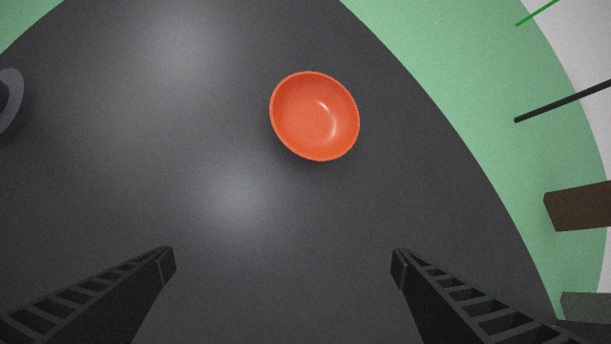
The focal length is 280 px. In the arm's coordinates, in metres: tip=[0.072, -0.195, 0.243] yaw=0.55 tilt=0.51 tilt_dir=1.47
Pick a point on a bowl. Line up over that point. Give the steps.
Bowl: pixel (314, 116)
Spot straight below the gripper: (239, 241)
Error right in the image ~ 0.080 m
Error up in the image ~ 0.140 m
Image right, in the arm's axes = (cos(yaw), sin(yaw)) = (cos(0.55), sin(0.55)) = (0.853, 0.523)
Image up, in the arm's axes = (-sin(yaw), cos(yaw)) = (-0.523, 0.853)
Move = error right * image right + error up * image up = 0.080 * (0.853, 0.523) + 0.140 * (-0.523, 0.853) = (-0.005, 0.161) m
Goal = tip + move = (0.072, -0.195) + (-0.005, 0.161) = (0.067, -0.034) m
Distance to move = sqrt((-0.005)**2 + 0.161**2) = 0.161 m
Lined up before moving (within 0.02 m)? 0.161 >= 0.02, so no
